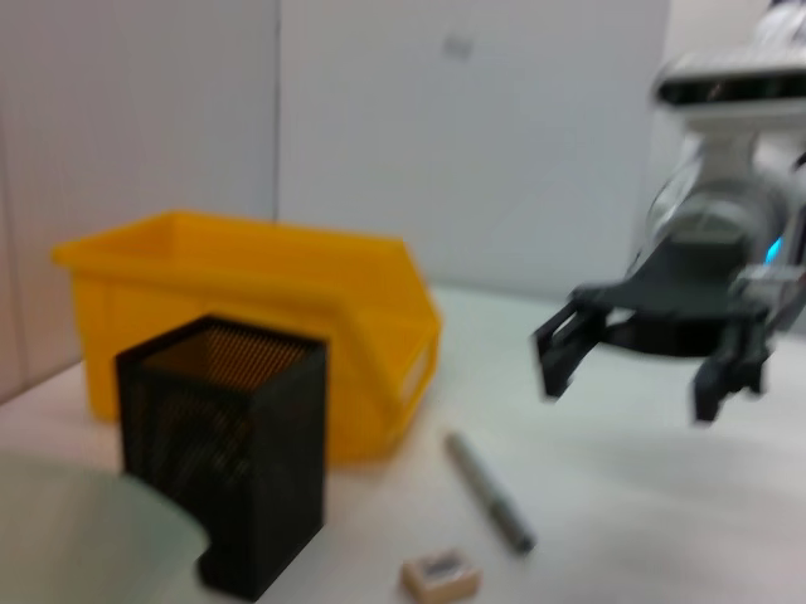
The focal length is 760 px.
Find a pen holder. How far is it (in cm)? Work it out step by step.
Pixel: (227, 466)
Edges: (122, 457), (324, 460)
Size in pixels = sqrt((324 - 122)^2 + (460 - 457)^2) = 202 px
Physical size ≈ 9.5 cm
Distance = focal length * physical size / size in pixels = 760 * 9.5 / 202 = 35.7 cm
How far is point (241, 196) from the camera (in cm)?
80.0
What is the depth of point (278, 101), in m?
0.846
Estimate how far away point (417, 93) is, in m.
0.811
